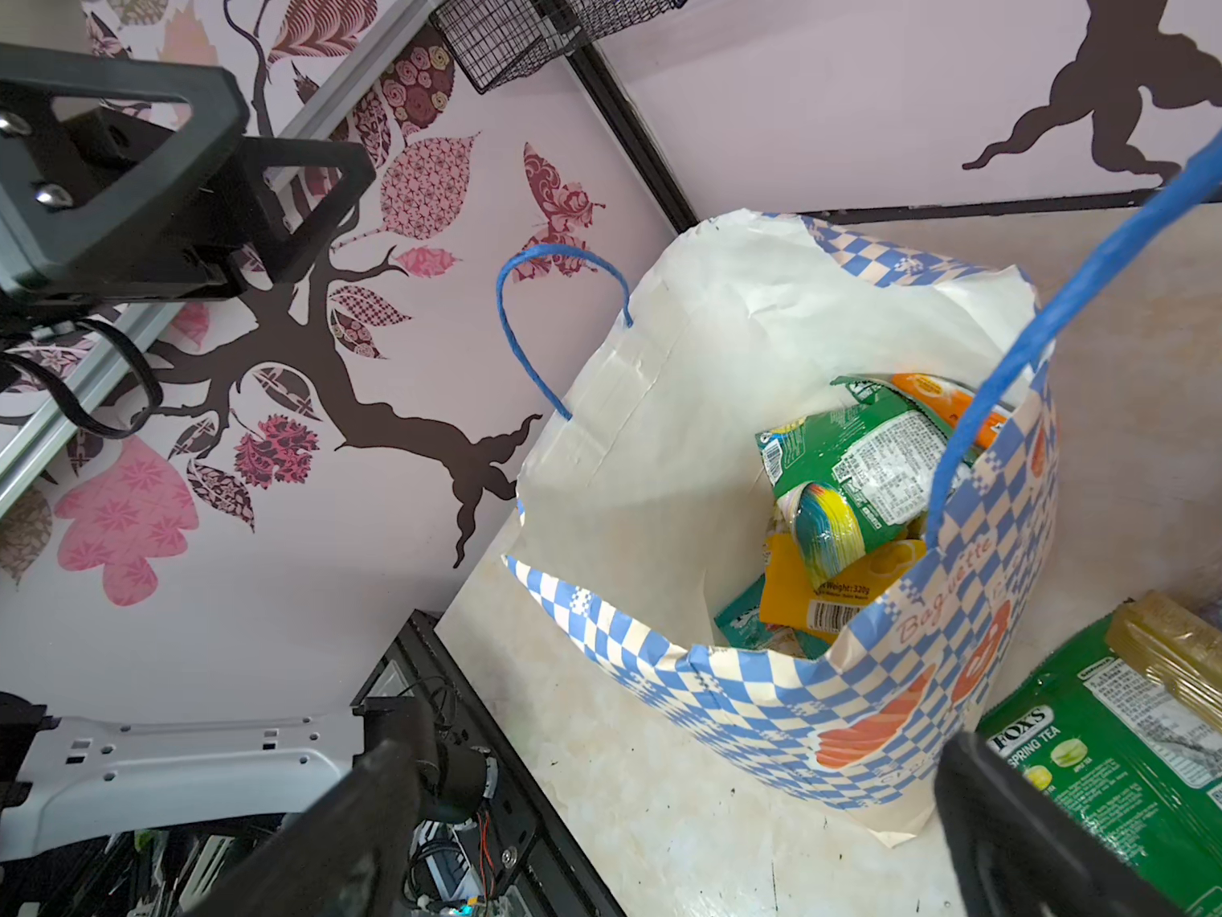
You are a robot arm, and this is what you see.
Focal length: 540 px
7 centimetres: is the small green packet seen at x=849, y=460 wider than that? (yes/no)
yes
